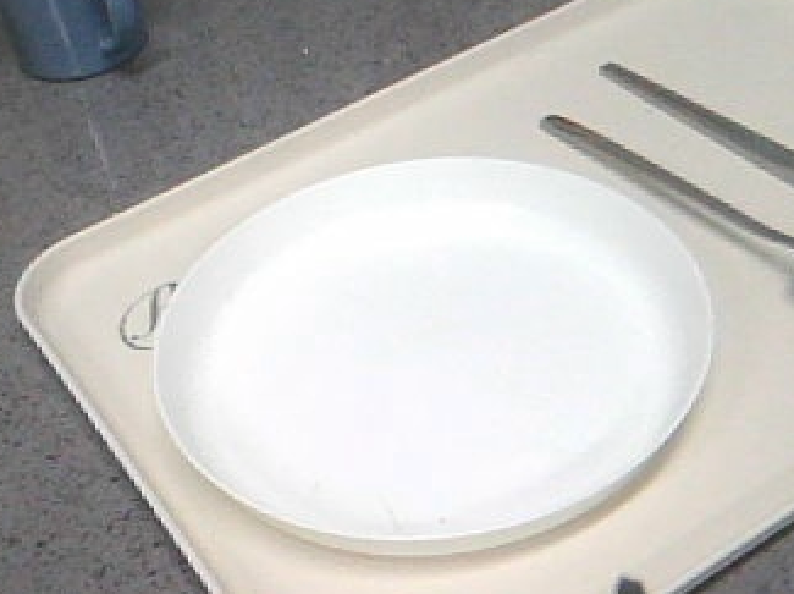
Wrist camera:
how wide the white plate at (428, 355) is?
Probably around 18.0 centimeters.

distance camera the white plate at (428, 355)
40.8 centimeters.

